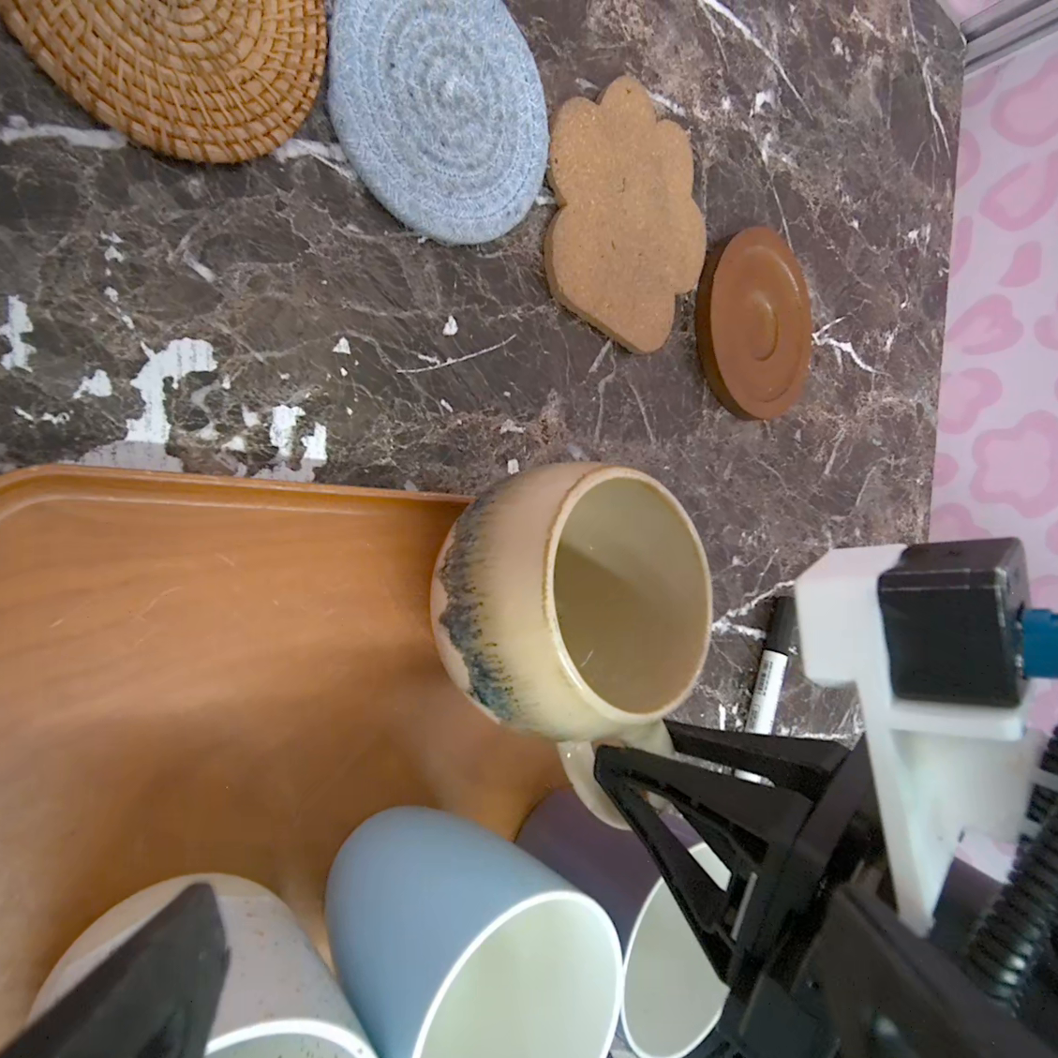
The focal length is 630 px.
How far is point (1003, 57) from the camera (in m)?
0.59
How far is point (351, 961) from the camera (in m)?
0.21
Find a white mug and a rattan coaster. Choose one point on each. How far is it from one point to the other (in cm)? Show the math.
White mug: at (574, 681), depth ~ 19.9 cm
Rattan coaster: at (194, 76), depth ~ 21.5 cm
Difference in the image plane ~ 23.0 cm
Depth difference = 21.5 - 19.9 = 1.6 cm
Straight-line distance = sqrt(difference in the image plane**2 + depth difference**2) = sqrt(23.0**2 + 1.6**2) = 23.1 cm
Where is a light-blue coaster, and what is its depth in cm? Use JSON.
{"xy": [438, 103], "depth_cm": 26.6}
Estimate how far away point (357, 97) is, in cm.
24.7
